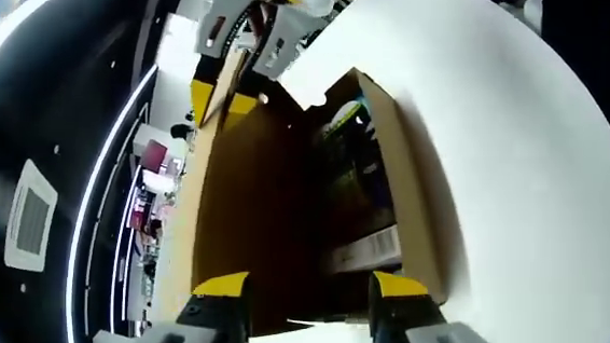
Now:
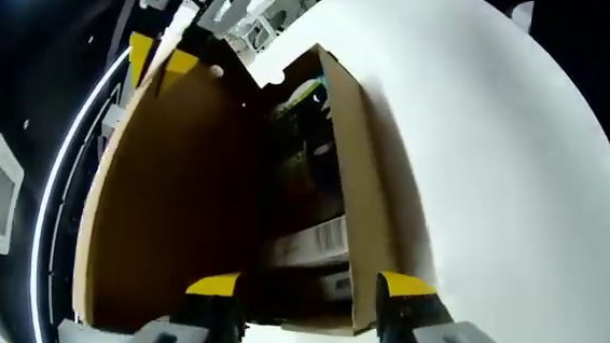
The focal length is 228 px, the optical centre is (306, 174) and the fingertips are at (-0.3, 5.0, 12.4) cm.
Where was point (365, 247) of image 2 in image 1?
[413, 251]
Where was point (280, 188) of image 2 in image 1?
[334, 203]
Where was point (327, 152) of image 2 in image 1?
[375, 170]
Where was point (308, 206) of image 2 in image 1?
[361, 218]
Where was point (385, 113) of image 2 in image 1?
[419, 128]
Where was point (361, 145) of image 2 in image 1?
[403, 161]
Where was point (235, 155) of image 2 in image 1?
[290, 176]
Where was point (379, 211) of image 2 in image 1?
[422, 219]
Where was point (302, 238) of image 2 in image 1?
[358, 247]
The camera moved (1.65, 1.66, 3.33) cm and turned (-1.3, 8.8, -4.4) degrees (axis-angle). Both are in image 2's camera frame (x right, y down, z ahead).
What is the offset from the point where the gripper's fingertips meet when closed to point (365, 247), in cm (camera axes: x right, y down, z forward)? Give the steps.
In image 1: (413, 251)
Lens distortion: too large to triangulate
Depth ≈ 14.4 cm
Right of the camera ≈ 3.9 cm
Down from the camera ≈ 4.9 cm
From the fingertips = (right, down, depth) − fingertips = (3.9, 4.9, 14.4) − (-0.3, 5.0, 12.4) = (4.2, -0.1, 2.0) cm
Would closing now pinch that exact spot? no
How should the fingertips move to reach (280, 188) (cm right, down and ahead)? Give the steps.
In image 1: (334, 203)
Lens distortion: small
With the camera's turn undone = (334, 203) rotated by (1.3, -8.8, 4.4) degrees = (297, 198)
Shift in x = 297 − 280 = 17 px
Pixels from centre = 297 − 306 = -9 px
Depth = (focal length × move right − pixels from centre × move ahead) / shift = (228 × 1.65 − (-9) × 3.33) / 17 = (376.2 − (-29.97)) / 17 = 406.17 / 17 = 23.9 cm
Right of the camera = (x − centre x) × depth / focal length = (280 − 306) × 23.9 / 228 = -2.7 cm
Down from the camera = (y − centre y) × depth / focal length = (188 − 174) × 23.9 / 228 = 1.5 cm
From the fingertips = (right, down, depth) − fingertips = (-2.7, 1.5, 23.9) − (-0.3, 5.0, 12.4) = (-2.4, -3.5, 11.5) cm
Would closing now pinch that exact spot? no
